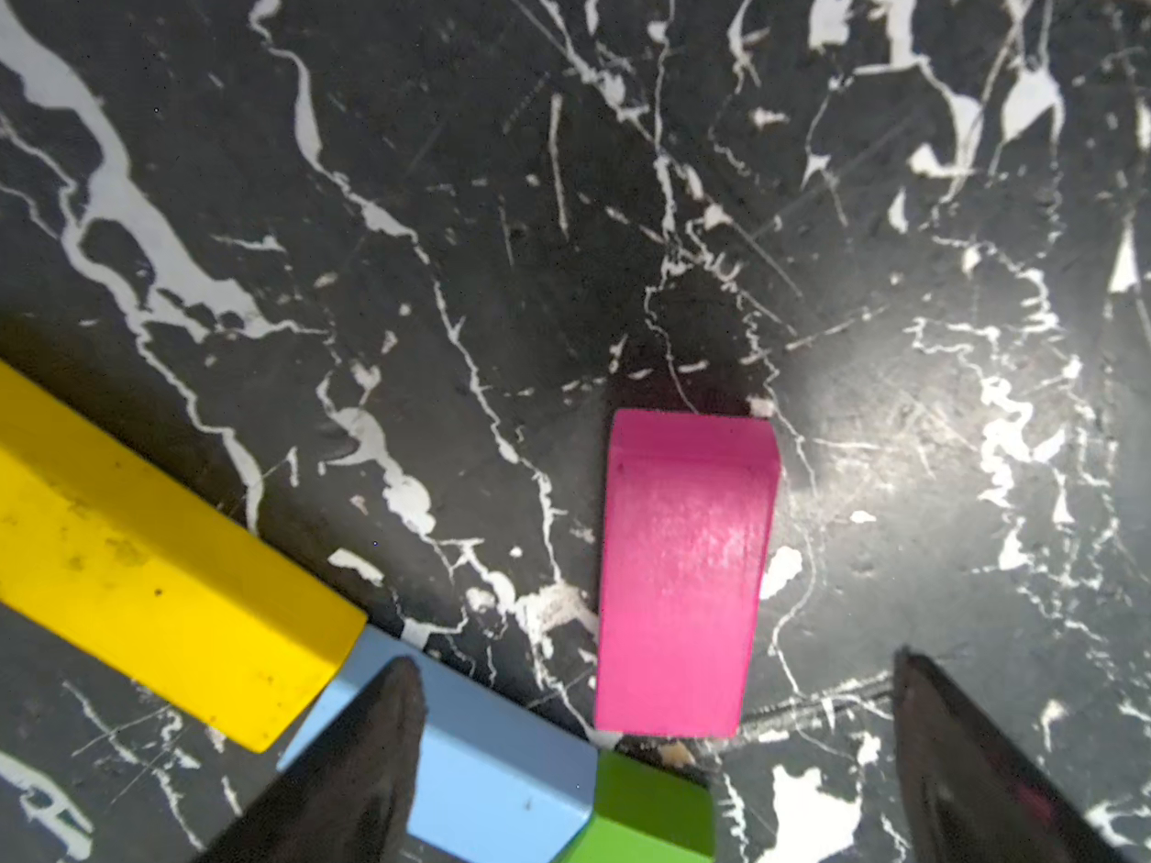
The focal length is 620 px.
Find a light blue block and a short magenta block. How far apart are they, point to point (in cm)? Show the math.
Light blue block: pixel (496, 789), depth ≈ 12.7 cm
Short magenta block: pixel (684, 569), depth ≈ 10.3 cm
Difference in the image plane ≈ 6.3 cm
Depth difference = 12.7 - 10.3 = 2.4 cm
Straight-line distance = sqrt(difference in the image plane^2 + depth difference^2) = sqrt(6.3^2 + 2.4^2) = 6.7 cm
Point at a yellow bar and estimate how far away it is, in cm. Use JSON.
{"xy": [79, 532], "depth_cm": 10.7}
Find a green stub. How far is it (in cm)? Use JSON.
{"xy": [638, 835], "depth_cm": 13.2}
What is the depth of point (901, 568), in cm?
12.7
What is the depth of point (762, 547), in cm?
10.2
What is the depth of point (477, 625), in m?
0.132
